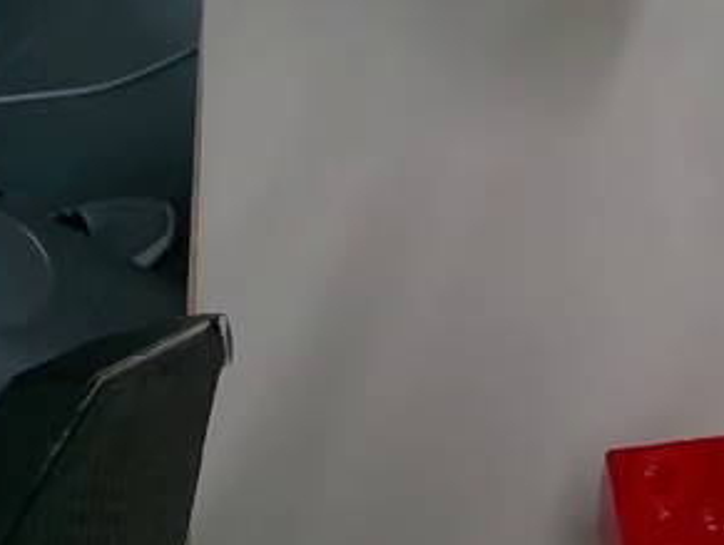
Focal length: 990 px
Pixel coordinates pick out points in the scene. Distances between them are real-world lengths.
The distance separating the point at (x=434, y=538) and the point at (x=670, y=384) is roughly 5.7 cm.
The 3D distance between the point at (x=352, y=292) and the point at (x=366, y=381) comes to 2.3 cm.
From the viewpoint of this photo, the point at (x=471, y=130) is 24.3 cm away.
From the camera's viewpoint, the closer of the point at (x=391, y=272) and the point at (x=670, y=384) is the point at (x=670, y=384).
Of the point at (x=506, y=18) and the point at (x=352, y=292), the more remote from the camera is the point at (x=506, y=18).
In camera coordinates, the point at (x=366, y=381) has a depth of 20.9 cm.
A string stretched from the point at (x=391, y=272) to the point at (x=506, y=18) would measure 8.5 cm.
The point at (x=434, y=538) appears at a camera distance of 18.6 cm.
